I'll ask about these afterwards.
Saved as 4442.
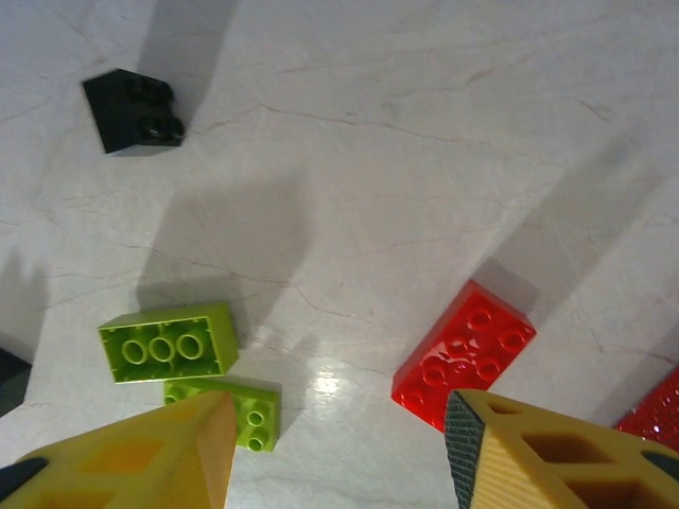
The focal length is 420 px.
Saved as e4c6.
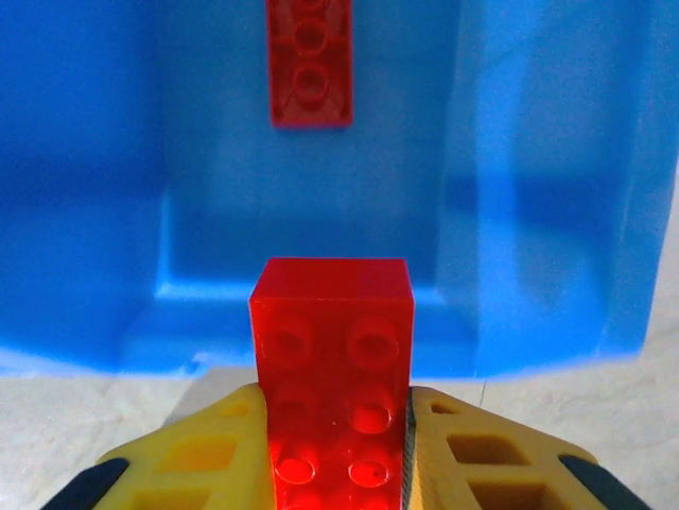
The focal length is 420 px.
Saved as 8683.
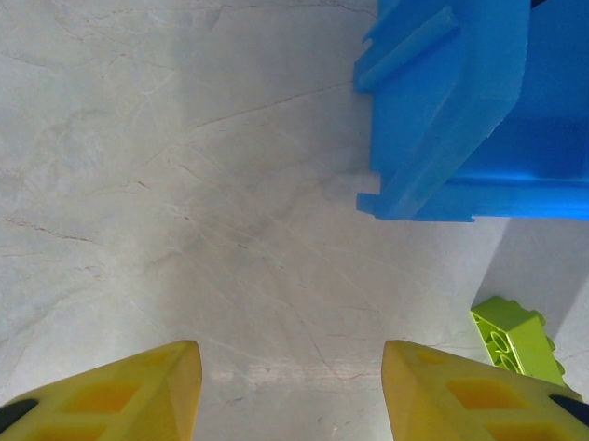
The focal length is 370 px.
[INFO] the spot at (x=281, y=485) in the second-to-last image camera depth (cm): 9
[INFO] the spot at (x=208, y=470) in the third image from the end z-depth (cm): 8
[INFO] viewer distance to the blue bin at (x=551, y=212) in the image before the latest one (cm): 11
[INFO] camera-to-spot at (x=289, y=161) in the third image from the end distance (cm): 19
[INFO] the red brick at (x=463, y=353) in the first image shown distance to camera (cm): 17
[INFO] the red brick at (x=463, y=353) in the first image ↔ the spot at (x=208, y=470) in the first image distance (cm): 13
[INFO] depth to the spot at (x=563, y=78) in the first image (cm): 16
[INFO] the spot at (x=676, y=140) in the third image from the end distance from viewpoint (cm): 16
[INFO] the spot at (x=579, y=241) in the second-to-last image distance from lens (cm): 10
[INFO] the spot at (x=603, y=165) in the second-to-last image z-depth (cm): 10
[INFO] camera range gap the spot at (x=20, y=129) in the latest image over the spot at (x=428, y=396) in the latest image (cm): 11
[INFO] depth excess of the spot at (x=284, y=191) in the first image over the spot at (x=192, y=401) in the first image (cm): 11
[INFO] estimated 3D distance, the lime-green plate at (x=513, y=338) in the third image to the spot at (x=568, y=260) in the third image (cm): 7
